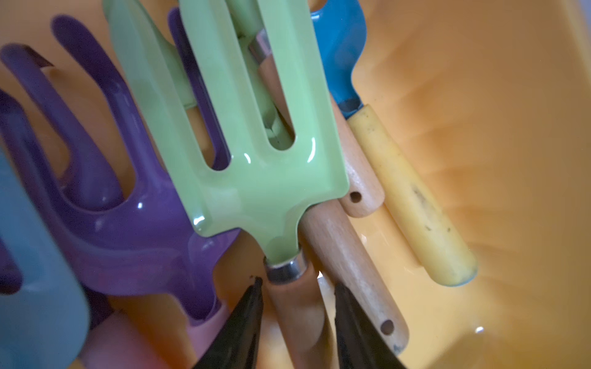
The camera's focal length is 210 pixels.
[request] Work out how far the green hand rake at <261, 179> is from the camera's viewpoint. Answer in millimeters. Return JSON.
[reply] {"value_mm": 80}
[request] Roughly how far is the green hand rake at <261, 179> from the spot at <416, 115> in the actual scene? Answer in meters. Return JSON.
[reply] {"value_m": 0.091}
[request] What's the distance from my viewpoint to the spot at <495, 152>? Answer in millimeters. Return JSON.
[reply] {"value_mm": 90}
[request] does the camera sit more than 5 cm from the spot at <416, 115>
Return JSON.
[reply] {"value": true}
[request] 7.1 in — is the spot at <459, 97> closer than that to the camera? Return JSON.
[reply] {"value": true}
